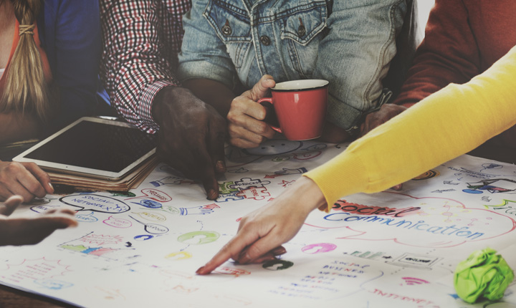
[request] Estimate depth: the crumpled green paper ball. Give it in cm.
[reply] approximately 82.7cm
[request] At what distance from the camera does the red ceramic mug seen at (299, 107) appear in cm?
[reply] approximately 115.2cm
[request] For a 4.6cm opening, is the red ceramic mug seen at (299, 107) narrow enough? Write 1 for yes and 0 for no.
[reply] 0
[request] Sanity check: how long is the white tablet really in cm?
[reply] approximately 22.7cm
